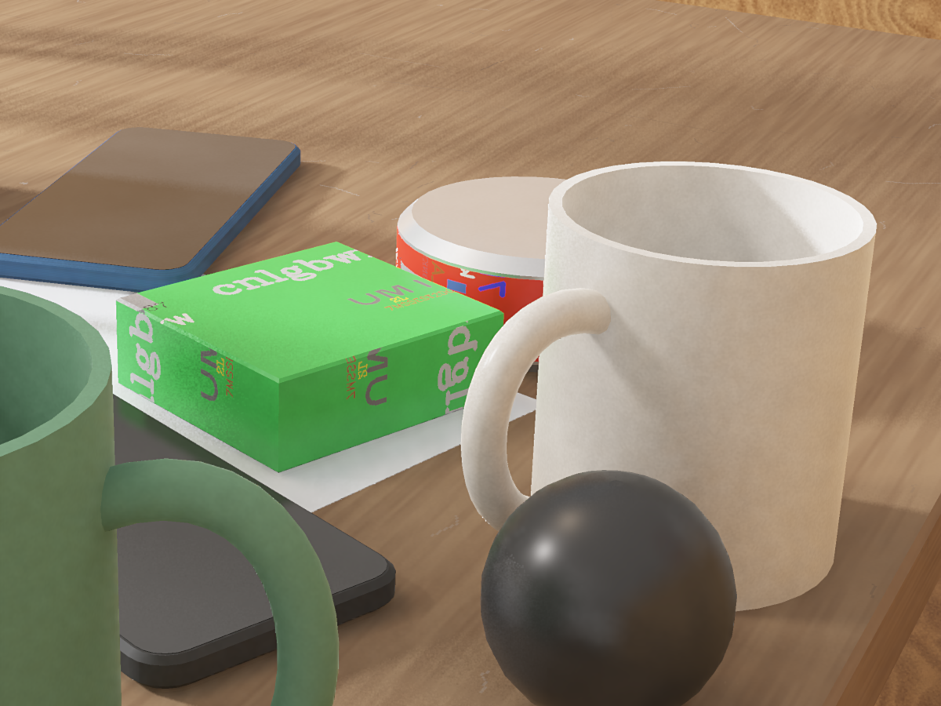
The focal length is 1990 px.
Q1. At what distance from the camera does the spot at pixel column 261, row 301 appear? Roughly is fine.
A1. 548 millimetres from the camera.

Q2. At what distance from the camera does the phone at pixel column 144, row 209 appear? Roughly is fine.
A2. 672 millimetres from the camera.

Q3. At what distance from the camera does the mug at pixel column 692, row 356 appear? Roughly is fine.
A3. 430 millimetres from the camera.

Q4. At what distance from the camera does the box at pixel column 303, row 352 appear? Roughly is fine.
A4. 516 millimetres from the camera.

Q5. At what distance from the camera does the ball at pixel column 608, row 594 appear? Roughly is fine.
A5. 380 millimetres from the camera.

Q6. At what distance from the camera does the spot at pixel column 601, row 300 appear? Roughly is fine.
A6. 434 millimetres from the camera.

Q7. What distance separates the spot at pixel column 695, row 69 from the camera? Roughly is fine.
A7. The spot at pixel column 695, row 69 sits about 915 millimetres away.

